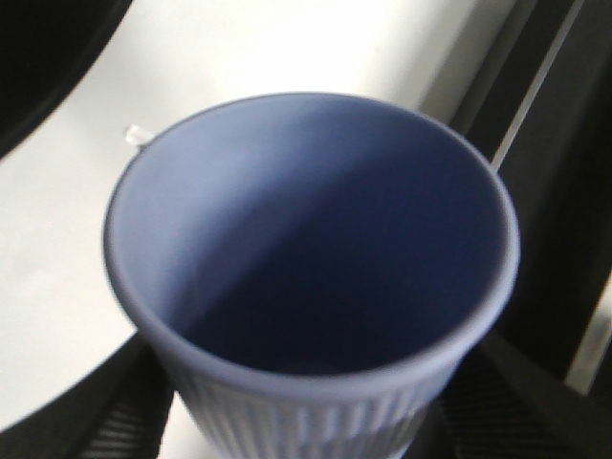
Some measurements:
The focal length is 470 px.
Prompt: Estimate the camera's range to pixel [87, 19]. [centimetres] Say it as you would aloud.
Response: fifteen centimetres

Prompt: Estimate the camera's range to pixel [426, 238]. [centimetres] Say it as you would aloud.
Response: thirteen centimetres

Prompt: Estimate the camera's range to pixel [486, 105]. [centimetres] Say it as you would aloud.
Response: thirty-one centimetres

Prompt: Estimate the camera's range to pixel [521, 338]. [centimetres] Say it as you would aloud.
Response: thirty-two centimetres

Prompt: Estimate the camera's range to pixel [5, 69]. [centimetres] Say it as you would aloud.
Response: fourteen centimetres

